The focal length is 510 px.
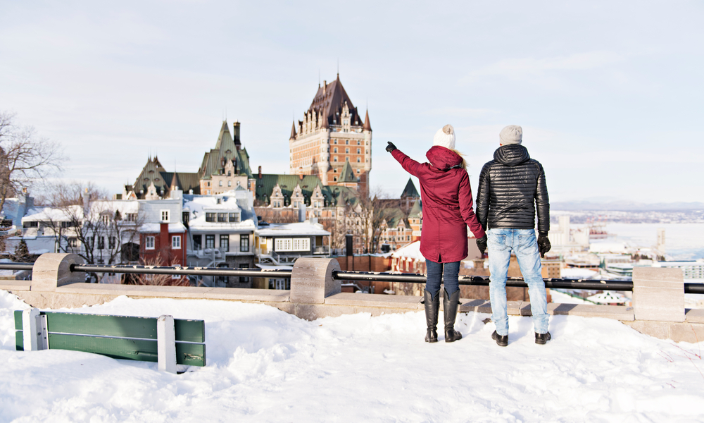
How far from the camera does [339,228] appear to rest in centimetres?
7369

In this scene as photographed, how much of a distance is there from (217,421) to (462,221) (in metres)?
2.68

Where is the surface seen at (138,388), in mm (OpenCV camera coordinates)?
(-1418, 1175, 3396)

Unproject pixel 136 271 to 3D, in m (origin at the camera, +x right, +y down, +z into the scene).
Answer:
(-2.64, 0.74, 6.25)

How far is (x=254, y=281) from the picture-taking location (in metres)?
41.6

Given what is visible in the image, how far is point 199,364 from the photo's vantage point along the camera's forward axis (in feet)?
12.9

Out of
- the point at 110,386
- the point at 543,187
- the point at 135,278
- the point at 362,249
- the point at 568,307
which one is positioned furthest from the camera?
the point at 362,249

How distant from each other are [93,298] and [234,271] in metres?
1.98

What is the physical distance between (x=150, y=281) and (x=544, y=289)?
99.7 feet

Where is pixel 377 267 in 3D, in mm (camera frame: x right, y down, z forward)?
(2138, 4656, 42562)

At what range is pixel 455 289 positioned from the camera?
15.5 feet

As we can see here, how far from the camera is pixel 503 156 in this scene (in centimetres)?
458

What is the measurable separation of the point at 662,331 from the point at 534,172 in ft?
6.43

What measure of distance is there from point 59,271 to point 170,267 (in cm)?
152

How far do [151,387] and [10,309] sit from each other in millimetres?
3800

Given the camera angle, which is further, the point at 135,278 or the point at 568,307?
the point at 135,278

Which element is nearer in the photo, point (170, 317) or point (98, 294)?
point (170, 317)

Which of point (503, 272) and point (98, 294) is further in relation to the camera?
point (98, 294)

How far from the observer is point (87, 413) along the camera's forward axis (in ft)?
10.1

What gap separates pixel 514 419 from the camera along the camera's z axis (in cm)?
304

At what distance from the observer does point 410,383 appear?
363cm

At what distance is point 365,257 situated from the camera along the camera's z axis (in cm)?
4350

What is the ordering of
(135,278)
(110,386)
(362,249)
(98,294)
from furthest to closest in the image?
(362,249)
(135,278)
(98,294)
(110,386)
